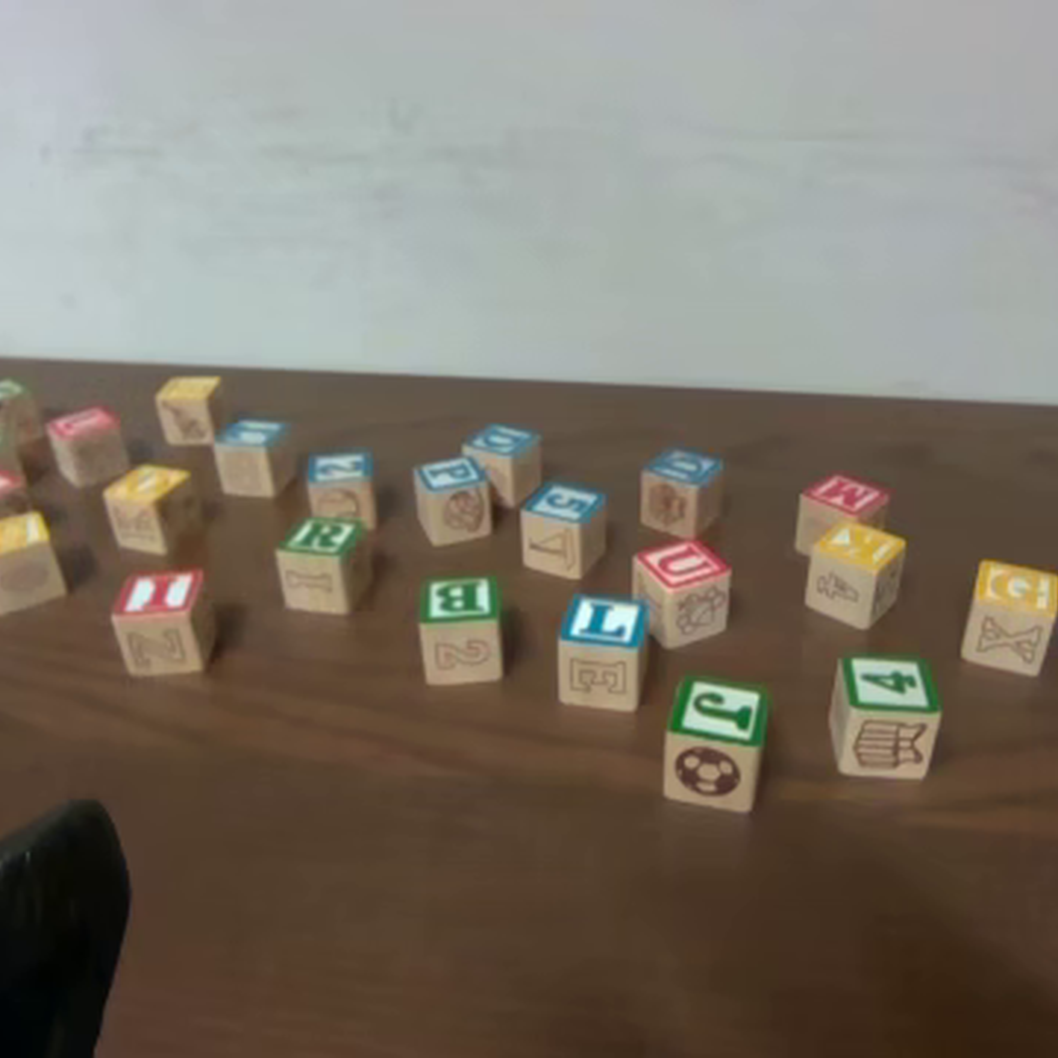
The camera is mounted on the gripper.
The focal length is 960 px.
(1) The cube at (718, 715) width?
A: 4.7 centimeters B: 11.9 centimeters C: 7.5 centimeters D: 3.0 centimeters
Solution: D
